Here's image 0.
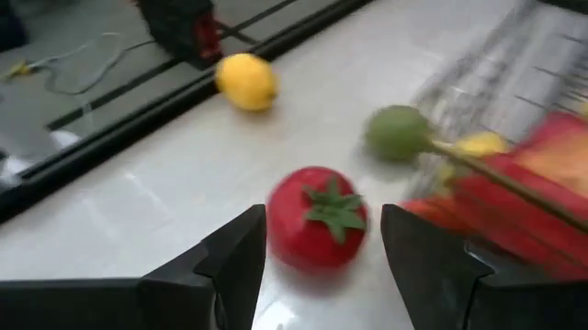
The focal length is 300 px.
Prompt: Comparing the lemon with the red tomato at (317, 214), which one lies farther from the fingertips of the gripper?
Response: The lemon.

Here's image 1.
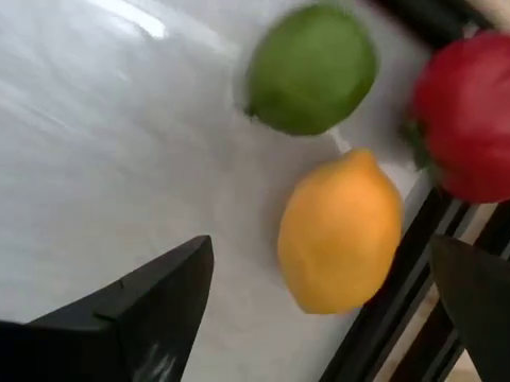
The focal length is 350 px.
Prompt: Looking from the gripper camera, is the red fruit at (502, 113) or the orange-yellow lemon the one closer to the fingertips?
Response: The orange-yellow lemon.

